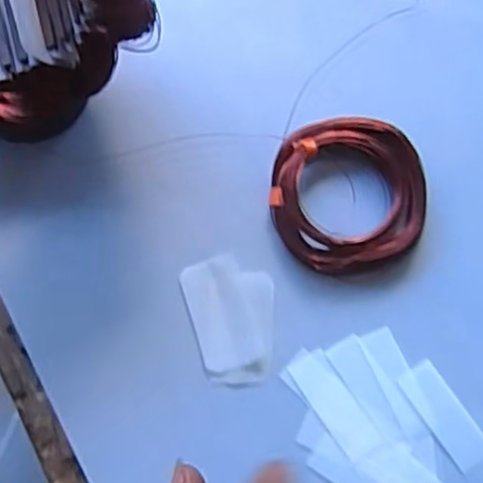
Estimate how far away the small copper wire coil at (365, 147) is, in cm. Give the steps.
Edge pixels: (348, 116), (348, 275)
Real size ~ 6.6 cm
Size in the image = 275 - 116 = 159 px
Focal length ~ 680 px
Depth = focal length * real size / size in the image = 680 * 6.6 / 159 = 28.2 cm
